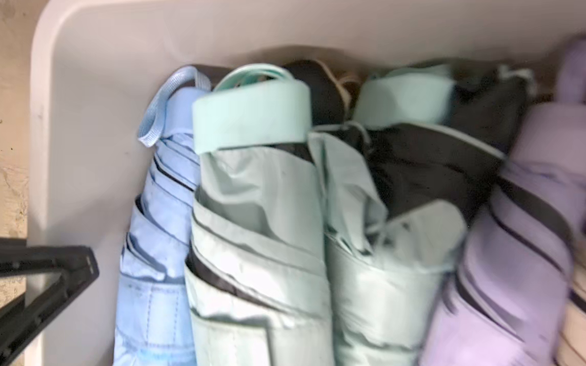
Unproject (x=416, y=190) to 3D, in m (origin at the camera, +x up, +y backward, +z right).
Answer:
(-0.004, -0.155, 0.050)

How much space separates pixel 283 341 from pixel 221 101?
0.319ft

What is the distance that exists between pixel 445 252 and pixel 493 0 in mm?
87

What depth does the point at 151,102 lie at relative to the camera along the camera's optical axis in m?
0.190

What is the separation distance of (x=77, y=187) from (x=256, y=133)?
0.094 meters

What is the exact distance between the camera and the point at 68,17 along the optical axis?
14.0 centimetres

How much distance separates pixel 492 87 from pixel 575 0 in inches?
1.31

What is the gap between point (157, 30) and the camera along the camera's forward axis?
158mm

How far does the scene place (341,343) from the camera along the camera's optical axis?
0.528 feet

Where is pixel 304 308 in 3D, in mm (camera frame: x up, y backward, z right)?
(-47, -138, 4)

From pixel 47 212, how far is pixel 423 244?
0.547 ft

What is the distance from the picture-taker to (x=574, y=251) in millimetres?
148

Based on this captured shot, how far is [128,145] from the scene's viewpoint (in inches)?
7.38

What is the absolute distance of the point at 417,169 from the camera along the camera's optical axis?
0.157m

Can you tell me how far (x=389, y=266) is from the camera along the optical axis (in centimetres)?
15.3

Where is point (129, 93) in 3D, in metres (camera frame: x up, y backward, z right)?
(0.046, -0.183, -0.091)

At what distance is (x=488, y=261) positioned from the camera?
5.84 inches

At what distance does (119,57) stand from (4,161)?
11.11 inches

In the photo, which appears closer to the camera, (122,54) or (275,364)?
(275,364)
